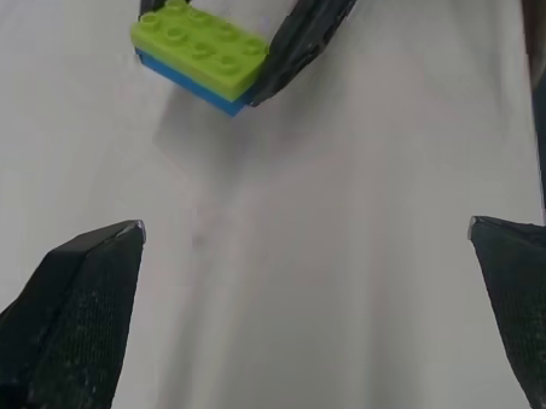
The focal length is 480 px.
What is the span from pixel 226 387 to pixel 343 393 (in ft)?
0.16

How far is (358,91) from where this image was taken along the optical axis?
28.0 cm

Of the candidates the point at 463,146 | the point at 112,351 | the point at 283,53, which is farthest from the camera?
the point at 463,146

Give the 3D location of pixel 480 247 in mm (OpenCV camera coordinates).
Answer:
(44, 9, 101)

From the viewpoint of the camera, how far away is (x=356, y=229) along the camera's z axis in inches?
9.14

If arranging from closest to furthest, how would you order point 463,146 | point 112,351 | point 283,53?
point 112,351 → point 283,53 → point 463,146

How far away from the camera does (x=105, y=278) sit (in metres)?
0.08

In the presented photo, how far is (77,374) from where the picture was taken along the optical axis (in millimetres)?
69

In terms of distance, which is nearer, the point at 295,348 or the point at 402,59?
the point at 295,348

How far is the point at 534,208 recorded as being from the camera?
0.748ft

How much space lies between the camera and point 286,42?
0.20 meters

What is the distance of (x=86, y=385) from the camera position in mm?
72

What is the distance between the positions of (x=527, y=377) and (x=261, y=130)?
0.21 meters

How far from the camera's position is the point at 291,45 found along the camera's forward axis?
19.5cm

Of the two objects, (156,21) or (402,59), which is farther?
(402,59)

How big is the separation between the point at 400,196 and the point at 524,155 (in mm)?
69

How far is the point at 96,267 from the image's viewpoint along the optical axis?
3.06 inches

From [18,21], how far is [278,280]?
301mm

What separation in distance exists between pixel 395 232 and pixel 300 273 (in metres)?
0.05

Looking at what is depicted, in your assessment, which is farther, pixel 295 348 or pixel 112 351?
pixel 295 348

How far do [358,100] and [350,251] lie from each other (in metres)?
0.10

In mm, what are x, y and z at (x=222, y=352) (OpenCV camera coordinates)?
(-22, 64, 208)

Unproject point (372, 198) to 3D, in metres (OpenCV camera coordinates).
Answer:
(0.050, -0.003, 0.241)
